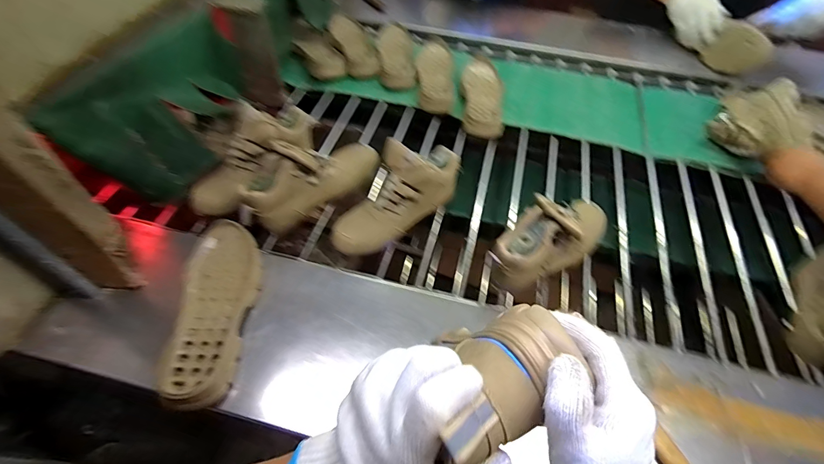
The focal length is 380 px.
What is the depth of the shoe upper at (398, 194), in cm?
65.4
